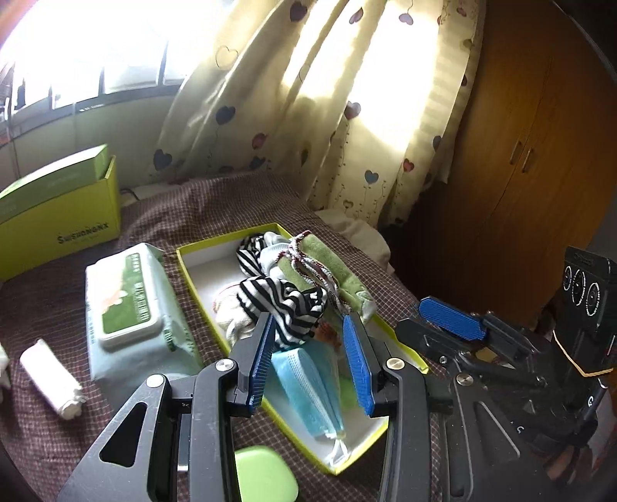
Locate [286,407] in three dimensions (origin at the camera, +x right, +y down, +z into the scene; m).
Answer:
(-0.018, 0.136, 0.186)

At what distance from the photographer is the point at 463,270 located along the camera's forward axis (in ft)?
2.716

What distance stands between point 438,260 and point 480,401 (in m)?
0.999

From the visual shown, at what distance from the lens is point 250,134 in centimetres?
48.1

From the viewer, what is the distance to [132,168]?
394 mm

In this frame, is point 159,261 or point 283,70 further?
point 283,70

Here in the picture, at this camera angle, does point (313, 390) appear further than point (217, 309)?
No

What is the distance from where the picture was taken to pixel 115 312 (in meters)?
0.143

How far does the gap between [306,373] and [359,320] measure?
0.089 meters

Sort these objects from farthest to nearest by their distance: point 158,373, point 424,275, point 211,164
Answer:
1. point 424,275
2. point 211,164
3. point 158,373

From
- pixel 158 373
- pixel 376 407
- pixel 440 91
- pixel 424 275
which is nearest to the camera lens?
pixel 376 407

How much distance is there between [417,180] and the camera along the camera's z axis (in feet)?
2.602

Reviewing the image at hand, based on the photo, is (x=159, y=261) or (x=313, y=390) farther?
(x=159, y=261)

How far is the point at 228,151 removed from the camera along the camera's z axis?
0.487 metres

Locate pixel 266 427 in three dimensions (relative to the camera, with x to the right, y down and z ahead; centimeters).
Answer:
(-3.5, 14.8, 16.7)

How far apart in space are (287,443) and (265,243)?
23.7 cm

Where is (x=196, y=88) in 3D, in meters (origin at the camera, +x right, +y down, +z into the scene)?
(-0.231, -0.357, 0.361)

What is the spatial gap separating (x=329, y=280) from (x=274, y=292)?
0.194 feet

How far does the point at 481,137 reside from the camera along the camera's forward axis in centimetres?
62.0

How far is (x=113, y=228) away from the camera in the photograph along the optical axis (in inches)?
10.47

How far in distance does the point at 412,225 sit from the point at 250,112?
0.805 meters

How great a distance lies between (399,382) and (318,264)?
0.163m

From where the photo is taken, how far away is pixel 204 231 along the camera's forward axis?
33.7 cm
